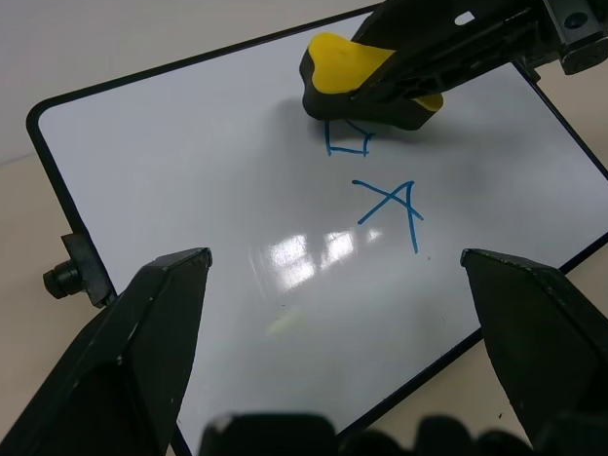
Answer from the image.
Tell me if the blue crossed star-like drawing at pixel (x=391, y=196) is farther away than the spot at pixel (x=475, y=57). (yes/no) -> Yes
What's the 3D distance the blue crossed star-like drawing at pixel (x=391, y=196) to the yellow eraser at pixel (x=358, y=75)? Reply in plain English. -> Best guess: 6.3 cm.
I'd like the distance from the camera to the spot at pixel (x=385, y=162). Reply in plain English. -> 20.9 cm from the camera.
